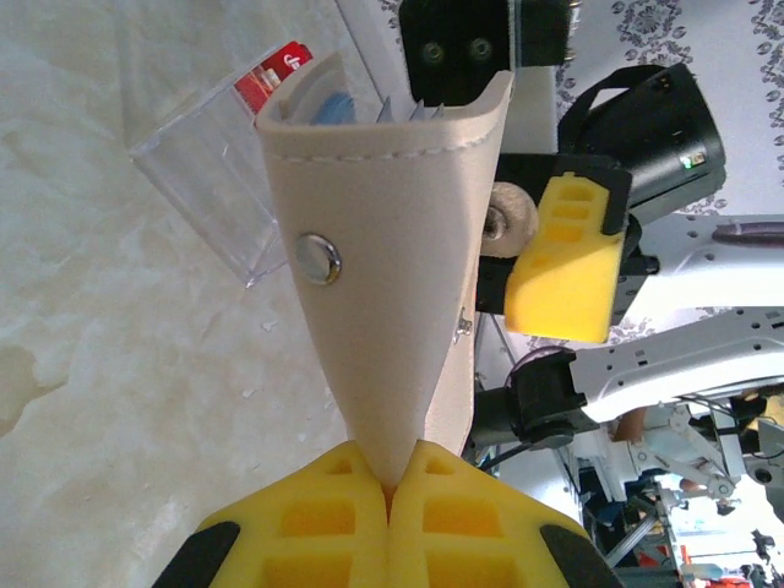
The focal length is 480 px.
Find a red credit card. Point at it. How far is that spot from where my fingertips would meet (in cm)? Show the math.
Where the fingertips would meet: pixel (388, 473), depth ≈ 9.4 cm
Red credit card: pixel (260, 82), depth ≈ 30.8 cm
Ahead = object depth − fingertip depth = 30.8 − 9.4 = 21.4 cm
Right of the fingertips ≈ -8.0 cm
Down from the fingertips ≈ -17.2 cm
Total distance = √(ahead² + right² + down²) = √(21.4² + (-8.0)² + (-17.2)²) = 28.6 cm
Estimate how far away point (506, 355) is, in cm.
83.8
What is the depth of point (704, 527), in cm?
335.7
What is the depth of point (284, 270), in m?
0.359
